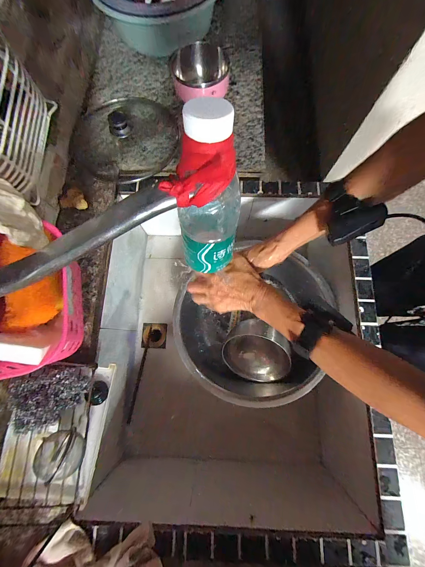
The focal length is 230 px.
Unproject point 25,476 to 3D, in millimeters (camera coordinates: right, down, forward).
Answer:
(-288, 298, 348)

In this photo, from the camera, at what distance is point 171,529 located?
0.349 meters

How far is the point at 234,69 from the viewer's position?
537 millimetres

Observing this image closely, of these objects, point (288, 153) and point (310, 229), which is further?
point (288, 153)

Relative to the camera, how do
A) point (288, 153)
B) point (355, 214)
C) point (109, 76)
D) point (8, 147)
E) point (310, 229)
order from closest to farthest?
point (8, 147), point (355, 214), point (310, 229), point (109, 76), point (288, 153)

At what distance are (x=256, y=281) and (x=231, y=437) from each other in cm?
45.1

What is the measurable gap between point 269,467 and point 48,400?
47.1 centimetres

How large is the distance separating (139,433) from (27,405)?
11.77 inches

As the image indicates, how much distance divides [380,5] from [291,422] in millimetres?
1050

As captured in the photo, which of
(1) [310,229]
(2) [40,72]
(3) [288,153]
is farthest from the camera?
(3) [288,153]

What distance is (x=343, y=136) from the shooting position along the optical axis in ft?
2.980

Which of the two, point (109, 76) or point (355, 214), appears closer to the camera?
point (355, 214)

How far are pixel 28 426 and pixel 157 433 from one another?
311mm

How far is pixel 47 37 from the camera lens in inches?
15.62

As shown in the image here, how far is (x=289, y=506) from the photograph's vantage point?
425mm

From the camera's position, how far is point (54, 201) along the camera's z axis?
1.421ft

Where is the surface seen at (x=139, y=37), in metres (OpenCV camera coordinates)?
(-0.158, -0.537, 0.492)

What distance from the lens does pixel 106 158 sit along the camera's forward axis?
487 millimetres

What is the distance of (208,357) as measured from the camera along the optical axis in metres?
0.559

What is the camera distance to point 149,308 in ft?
2.007

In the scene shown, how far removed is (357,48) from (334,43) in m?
0.065

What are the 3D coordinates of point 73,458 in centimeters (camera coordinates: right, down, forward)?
(-18.9, 23.9, 30.8)

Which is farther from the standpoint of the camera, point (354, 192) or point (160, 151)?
point (160, 151)
